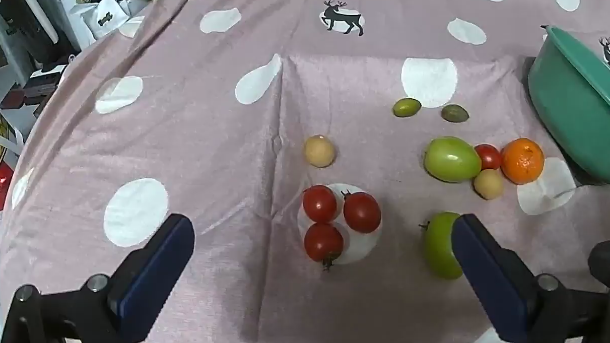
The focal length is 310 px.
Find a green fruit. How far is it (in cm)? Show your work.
Pixel: (450, 159)
Edges: (452, 136), (452, 182)
Size in the image = 182 - 136 = 46 px
True size ~ 3.9 cm
Depth = focal length * true size / size in the image = 310 * 3.9 / 46 = 26.3 cm
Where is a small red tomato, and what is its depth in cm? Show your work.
Pixel: (363, 214)
Edges: (343, 212), (381, 212)
Size in the image = 381 - 343 = 38 px
True size ~ 2.8 cm
Depth = focal length * true size / size in the image = 310 * 2.8 / 38 = 22.8 cm
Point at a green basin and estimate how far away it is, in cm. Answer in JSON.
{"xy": [590, 112], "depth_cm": 20.0}
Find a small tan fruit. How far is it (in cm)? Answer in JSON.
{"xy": [489, 182], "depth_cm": 23.9}
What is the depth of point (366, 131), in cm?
30.0
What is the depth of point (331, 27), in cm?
43.0
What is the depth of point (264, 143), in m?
0.252
